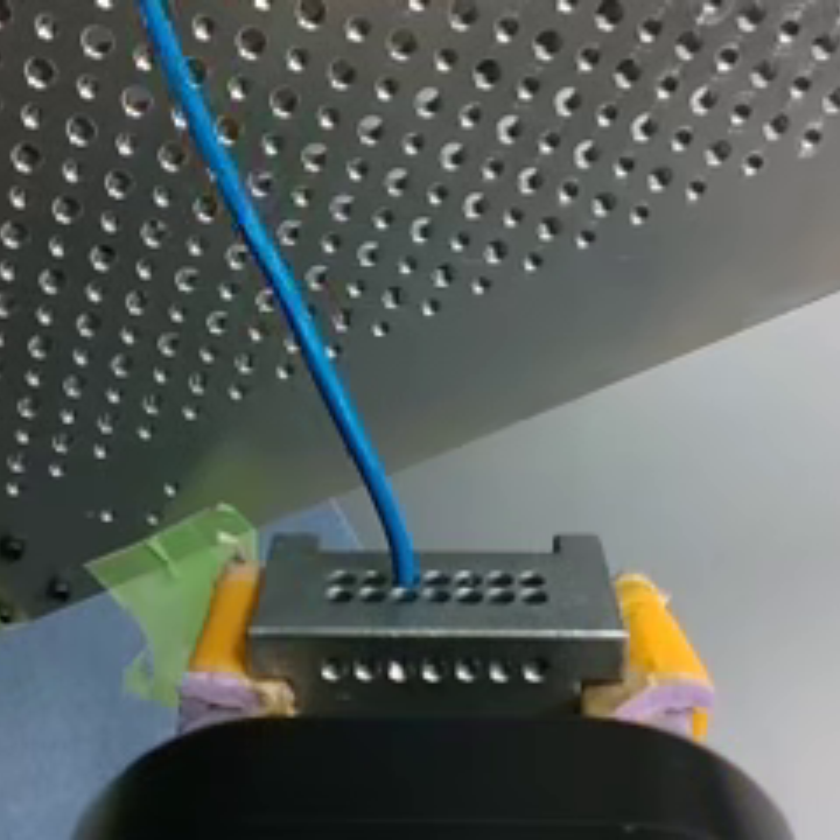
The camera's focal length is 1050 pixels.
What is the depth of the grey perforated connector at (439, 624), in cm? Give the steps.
Physical size: about 3.9 cm
Edges: (253, 622), (621, 626)
Apparent size = sqrt((621 - 253)^2 + (626 - 622)^2) = 368 px
Depth = focal length * physical size / apparent size = 1050 * 3.9 / 368 = 11.1 cm
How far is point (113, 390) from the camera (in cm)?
39.7
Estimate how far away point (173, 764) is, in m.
0.084
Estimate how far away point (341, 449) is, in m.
0.425
